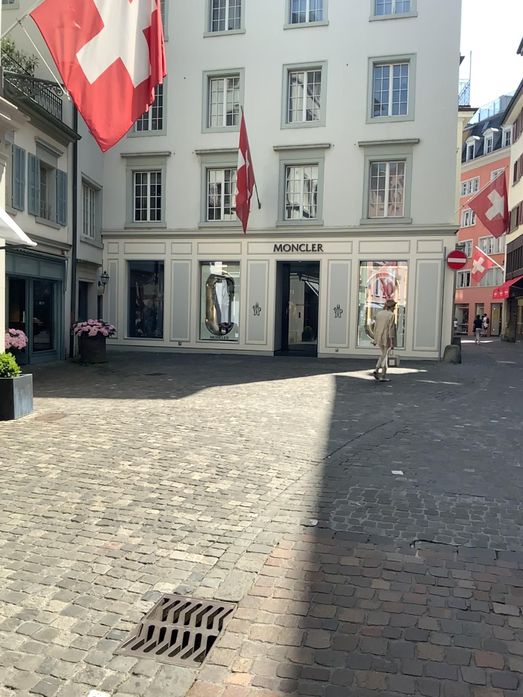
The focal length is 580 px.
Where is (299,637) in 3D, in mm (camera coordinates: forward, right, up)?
(2486, 158, -1241)

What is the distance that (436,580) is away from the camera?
2.99m

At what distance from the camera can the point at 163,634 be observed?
8.40 feet

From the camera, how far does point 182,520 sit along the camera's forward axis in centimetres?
381

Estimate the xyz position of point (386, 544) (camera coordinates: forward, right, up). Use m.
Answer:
(3.45, 0.73, -1.17)

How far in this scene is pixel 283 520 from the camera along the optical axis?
384 cm

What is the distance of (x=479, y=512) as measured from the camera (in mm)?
3934

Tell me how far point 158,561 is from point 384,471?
2352 mm

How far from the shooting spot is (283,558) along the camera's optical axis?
3264 millimetres

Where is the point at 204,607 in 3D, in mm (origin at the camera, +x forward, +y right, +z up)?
(2762, -276, -1236)

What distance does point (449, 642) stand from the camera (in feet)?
7.94

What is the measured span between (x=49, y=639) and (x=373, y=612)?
1420 mm

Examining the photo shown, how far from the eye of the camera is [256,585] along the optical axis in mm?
2959

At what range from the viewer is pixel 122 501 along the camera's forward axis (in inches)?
162
